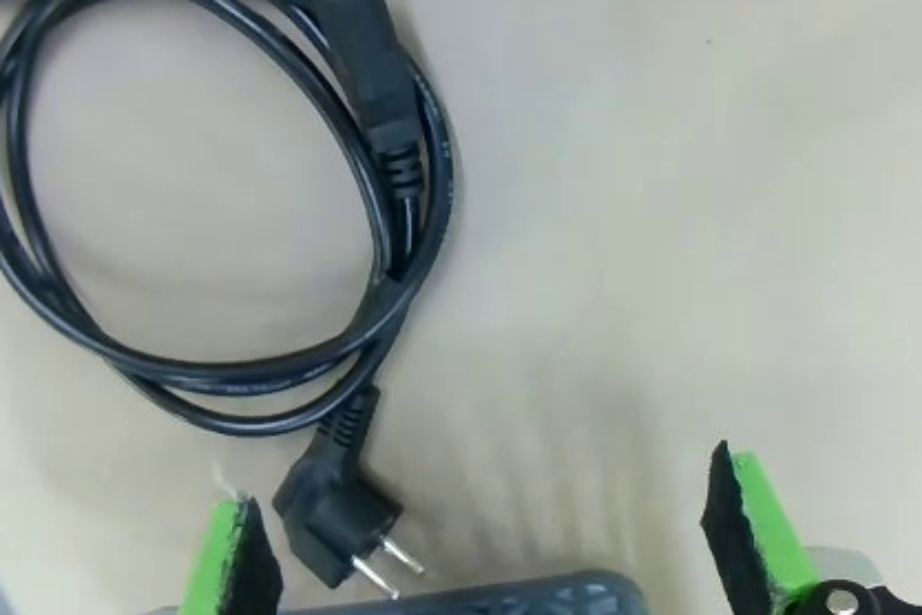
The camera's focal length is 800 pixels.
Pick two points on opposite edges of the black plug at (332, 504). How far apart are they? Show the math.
Real span ≈ 3.4 cm
Edge pixels: (283, 518), (381, 492)
Span in the image = √((381 - 283)² + (518 - 492)²) = 101 px
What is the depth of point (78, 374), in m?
0.264
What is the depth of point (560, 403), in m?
0.254
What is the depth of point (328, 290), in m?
0.245
